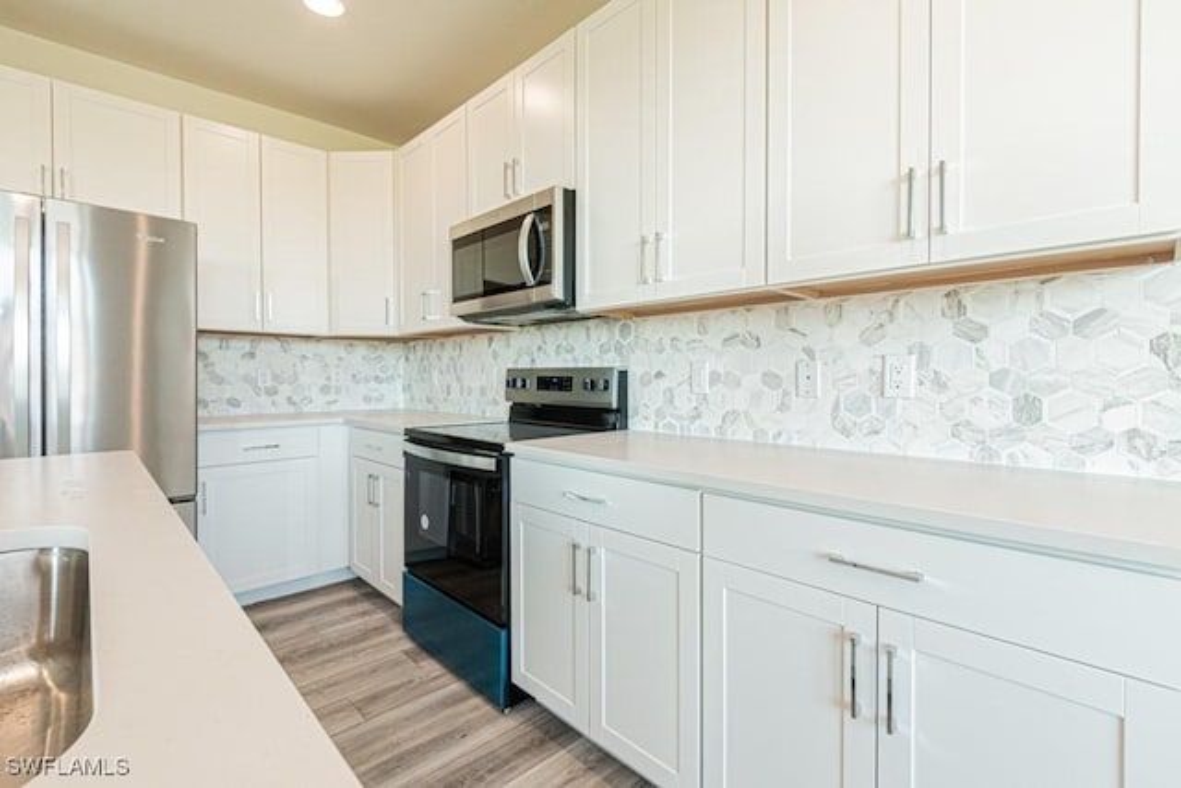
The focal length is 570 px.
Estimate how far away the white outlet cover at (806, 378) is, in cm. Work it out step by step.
Edge pixels: (808, 358), (808, 399)
Real size ≈ 12.3 cm
Size in the image = 399 - 358 = 41 px
Depth = focal length · real size / size in the image = 570 · 12.3 / 41 = 171.0 cm
